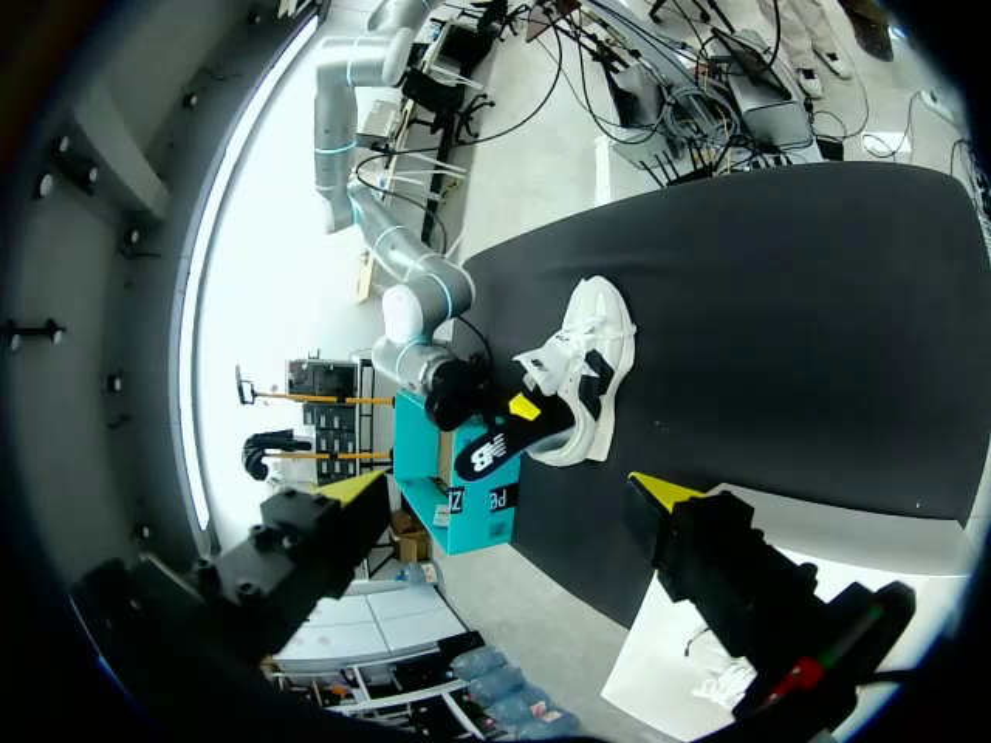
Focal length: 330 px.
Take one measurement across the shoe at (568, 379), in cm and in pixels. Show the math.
Real size ≈ 28.3 cm
Edges: (545, 463), (597, 275)
Size in the image = √((597 - 545)² + (463 - 275)²) = 195 px
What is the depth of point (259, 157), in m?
2.185
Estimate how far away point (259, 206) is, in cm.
232.4
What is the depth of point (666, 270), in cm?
40.6
